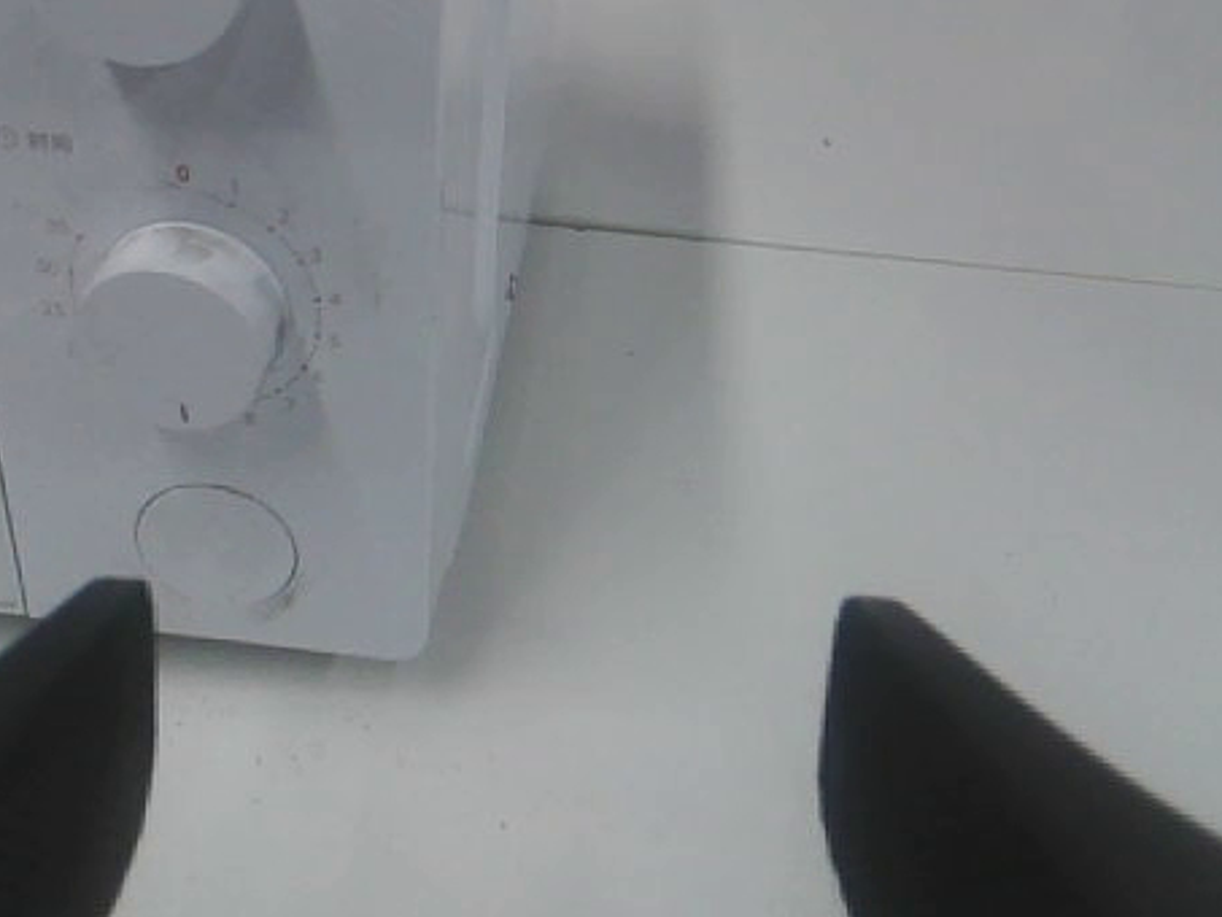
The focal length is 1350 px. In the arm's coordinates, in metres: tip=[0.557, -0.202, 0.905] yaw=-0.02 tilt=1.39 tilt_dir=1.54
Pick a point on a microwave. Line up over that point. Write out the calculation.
Microwave: at (93, 76)
Going straight down, the gripper lands: below the picture
Gap right in the picture ≈ -0.070 m
Gap up in the picture ≈ 0.140 m
Picture right, in the arm's axes = (cos(yaw), sin(yaw)) = (cos(-0.02), sin(-0.02)) = (1.000, -0.020)
Picture up, in the arm's axes = (-sin(yaw), cos(yaw)) = (0.020, 1.000)
Move = gap right * picture right + gap up * picture up = -0.070 * (1.000, -0.020) + 0.140 * (0.020, 1.000) = (-0.067, 0.141) m
New position = tip + move = (0.557, -0.202) + (-0.067, 0.141) = (0.490, -0.061) m
Distance to move = sqrt((-0.067)^2 + 0.141^2) = 0.156 m
Lined up already (within 0.02 m)? 0.156 >= 0.02, so no
